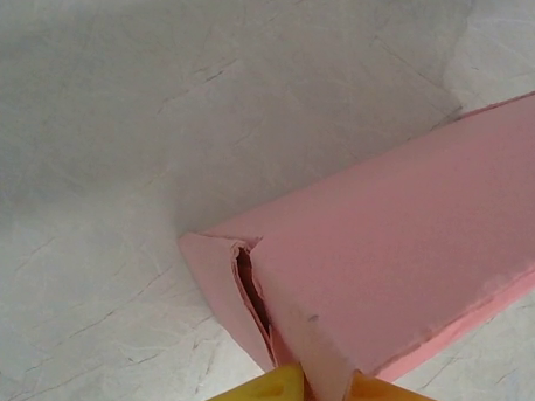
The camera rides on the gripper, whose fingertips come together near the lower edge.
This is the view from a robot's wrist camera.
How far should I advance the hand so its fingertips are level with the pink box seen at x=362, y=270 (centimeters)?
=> 0.6 cm
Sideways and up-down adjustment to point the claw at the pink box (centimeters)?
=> right by 0.9 cm, then up by 2.5 cm
